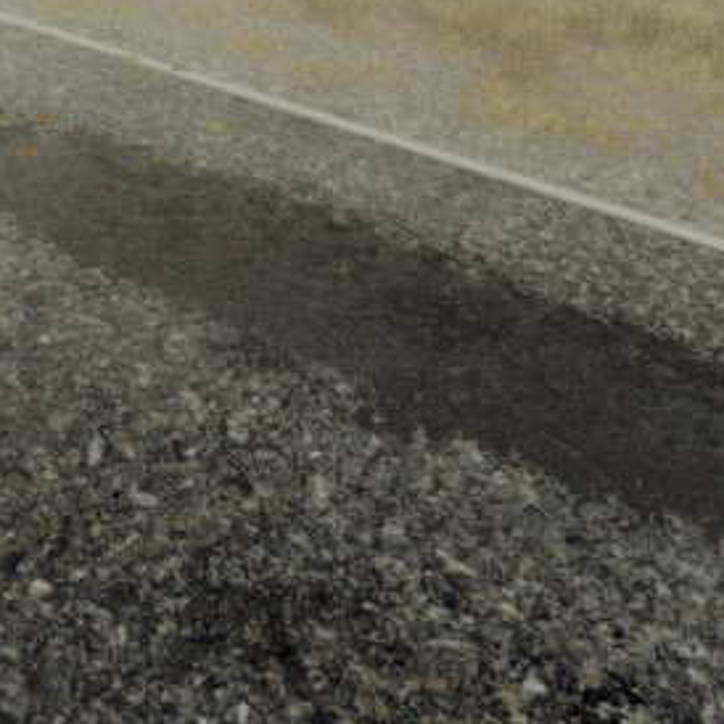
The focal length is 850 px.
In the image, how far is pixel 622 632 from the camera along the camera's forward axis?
3.47 m

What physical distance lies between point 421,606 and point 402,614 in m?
0.08

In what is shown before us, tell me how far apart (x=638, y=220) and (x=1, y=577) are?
434 centimetres

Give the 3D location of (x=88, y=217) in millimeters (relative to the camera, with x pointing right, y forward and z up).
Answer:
(-1584, 4665, 825)

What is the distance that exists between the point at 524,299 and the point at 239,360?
65.3 inches

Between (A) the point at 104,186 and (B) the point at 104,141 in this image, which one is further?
(B) the point at 104,141

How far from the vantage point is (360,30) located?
7.82 metres

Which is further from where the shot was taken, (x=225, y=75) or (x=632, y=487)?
(x=225, y=75)

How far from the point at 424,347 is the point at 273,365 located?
0.78m

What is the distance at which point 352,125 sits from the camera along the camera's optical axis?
20.1 ft

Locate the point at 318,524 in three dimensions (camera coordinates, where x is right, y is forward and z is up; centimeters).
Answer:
(-20, 352, -60)

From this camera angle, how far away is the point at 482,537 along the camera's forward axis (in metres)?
3.64

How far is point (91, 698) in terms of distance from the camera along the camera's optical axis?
2902 millimetres

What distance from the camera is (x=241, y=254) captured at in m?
4.67

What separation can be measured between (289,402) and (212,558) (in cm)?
85

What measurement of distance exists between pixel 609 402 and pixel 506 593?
1236 millimetres

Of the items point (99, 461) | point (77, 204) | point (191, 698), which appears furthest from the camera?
point (77, 204)

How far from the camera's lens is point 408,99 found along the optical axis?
6.89 metres

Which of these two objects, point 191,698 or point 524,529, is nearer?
point 191,698

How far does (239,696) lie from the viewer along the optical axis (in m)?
3.01

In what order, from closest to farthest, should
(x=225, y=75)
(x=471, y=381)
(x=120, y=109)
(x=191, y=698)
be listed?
1. (x=191, y=698)
2. (x=471, y=381)
3. (x=120, y=109)
4. (x=225, y=75)

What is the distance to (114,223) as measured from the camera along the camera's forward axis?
467 centimetres

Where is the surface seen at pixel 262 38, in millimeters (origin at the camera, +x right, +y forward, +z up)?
(-888, 7320, 2962)
